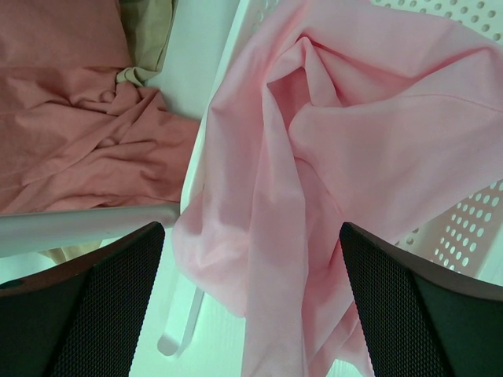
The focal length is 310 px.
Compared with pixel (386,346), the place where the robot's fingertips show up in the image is higher.
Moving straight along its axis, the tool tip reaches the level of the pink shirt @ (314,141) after 4.4 in.
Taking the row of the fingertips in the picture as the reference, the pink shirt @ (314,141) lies above it.
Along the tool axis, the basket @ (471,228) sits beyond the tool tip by 1.5 in.
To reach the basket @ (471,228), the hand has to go right.
